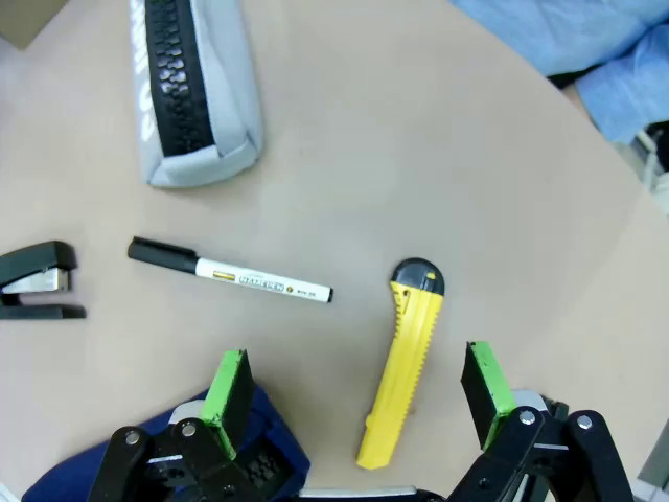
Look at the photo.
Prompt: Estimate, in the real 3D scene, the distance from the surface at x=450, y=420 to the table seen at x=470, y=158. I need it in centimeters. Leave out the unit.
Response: 19.3

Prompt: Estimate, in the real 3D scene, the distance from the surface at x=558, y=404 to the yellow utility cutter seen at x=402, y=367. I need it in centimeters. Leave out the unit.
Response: 14.1

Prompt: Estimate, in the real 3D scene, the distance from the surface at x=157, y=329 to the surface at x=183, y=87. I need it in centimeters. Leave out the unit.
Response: 15.3

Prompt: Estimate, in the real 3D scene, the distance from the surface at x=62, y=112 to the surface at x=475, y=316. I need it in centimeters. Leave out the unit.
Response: 35.6

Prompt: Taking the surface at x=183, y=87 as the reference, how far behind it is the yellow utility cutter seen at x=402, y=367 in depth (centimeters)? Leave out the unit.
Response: 7.0

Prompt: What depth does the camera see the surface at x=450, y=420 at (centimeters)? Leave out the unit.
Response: 24.9

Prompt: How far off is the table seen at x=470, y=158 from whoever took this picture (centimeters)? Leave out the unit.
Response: 26.8

